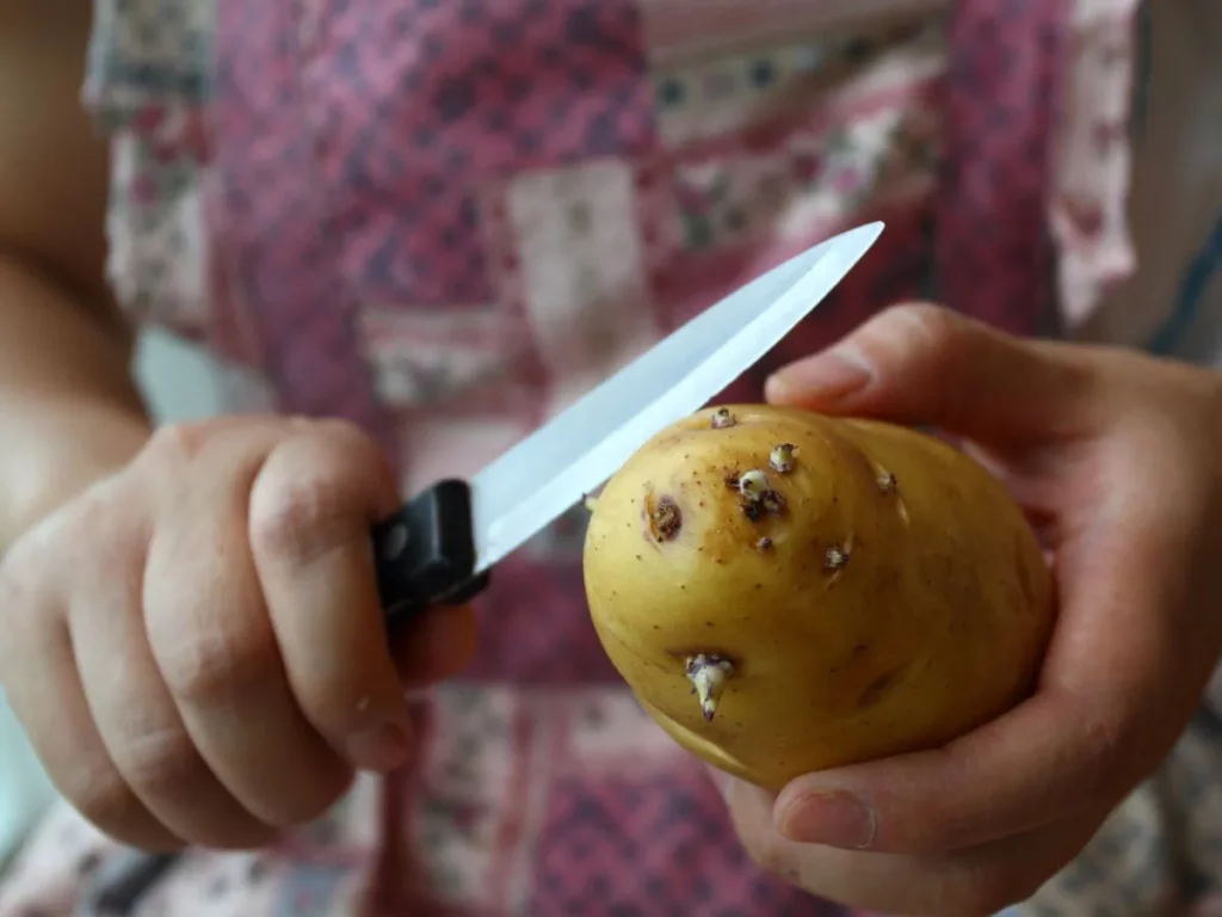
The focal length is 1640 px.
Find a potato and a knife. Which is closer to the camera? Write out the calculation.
Potato: at (812, 589), depth ≈ 24.2 cm
Knife: at (593, 436), depth ≈ 29.3 cm
Depths: 24.2 < 29.3
Closer to the camera: potato
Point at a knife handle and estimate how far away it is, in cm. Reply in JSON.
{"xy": [426, 554], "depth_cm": 30.2}
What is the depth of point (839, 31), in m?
0.407
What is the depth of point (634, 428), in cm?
28.6
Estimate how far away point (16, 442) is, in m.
0.401
